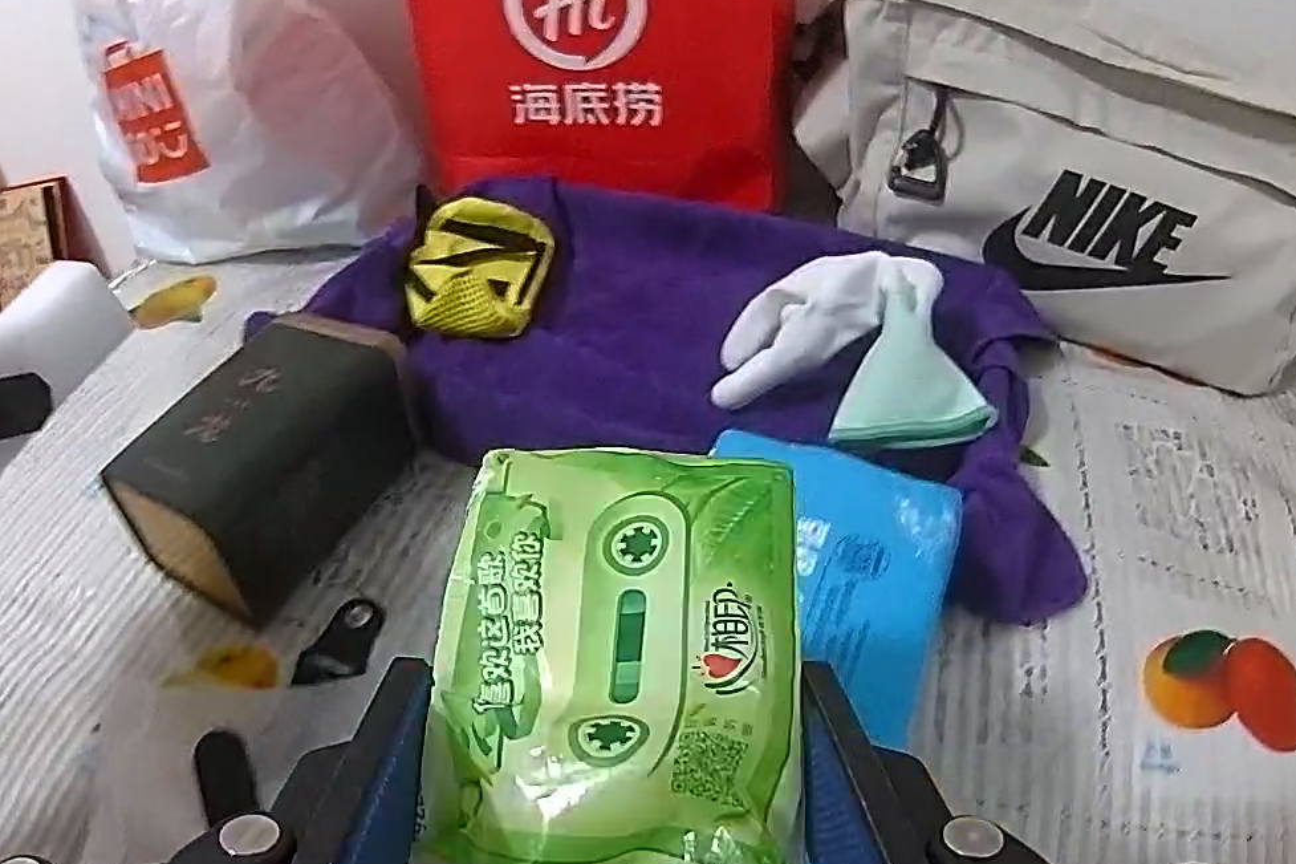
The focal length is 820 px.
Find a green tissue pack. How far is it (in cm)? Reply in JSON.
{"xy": [612, 738], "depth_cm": 10.0}
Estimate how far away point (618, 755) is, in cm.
9.8
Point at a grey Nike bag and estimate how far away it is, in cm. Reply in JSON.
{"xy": [1179, 216], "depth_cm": 33.8}
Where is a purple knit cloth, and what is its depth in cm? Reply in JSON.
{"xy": [612, 361], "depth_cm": 40.0}
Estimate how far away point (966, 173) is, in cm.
38.4
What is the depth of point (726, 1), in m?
0.400
